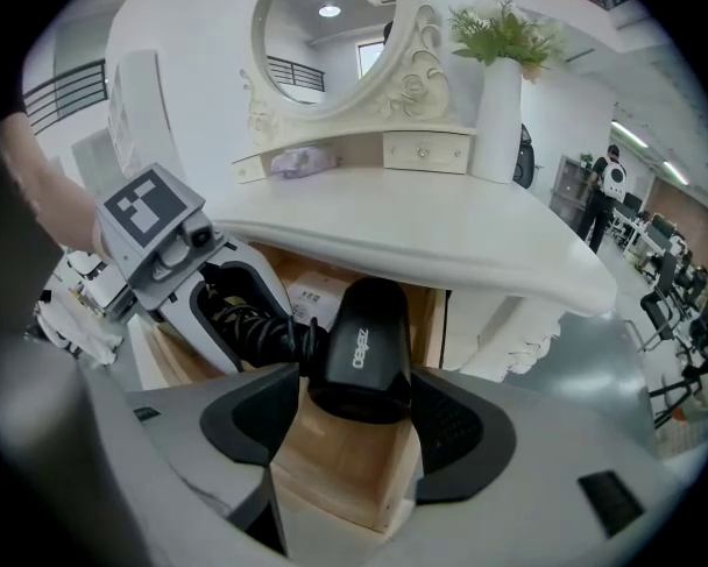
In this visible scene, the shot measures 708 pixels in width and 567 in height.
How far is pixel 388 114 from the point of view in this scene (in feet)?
1.052

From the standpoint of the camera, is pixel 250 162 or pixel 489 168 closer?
pixel 489 168

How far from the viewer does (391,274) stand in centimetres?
12.4

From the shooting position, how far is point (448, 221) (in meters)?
0.148

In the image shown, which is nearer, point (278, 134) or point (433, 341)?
point (433, 341)

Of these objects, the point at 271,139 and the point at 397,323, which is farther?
the point at 271,139

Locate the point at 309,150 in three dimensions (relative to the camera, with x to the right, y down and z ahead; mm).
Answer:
(-103, -302, 336)

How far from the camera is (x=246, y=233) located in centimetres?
19.3

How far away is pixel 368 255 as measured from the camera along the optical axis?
126 millimetres

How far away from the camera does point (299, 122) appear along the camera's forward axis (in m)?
0.401

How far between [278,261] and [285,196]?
5.30 inches

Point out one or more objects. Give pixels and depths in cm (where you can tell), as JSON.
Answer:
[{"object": "printed box", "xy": [313, 289], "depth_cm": 28.0}, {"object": "barrel", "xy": [361, 348]}]

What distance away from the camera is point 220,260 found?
145 millimetres

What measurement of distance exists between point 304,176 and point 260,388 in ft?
1.388

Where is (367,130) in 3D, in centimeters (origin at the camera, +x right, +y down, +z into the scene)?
(2.6, -30.4, 28.2)

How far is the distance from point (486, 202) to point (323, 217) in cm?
20.5

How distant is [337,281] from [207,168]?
104.8 cm

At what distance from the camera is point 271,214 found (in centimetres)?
20.6
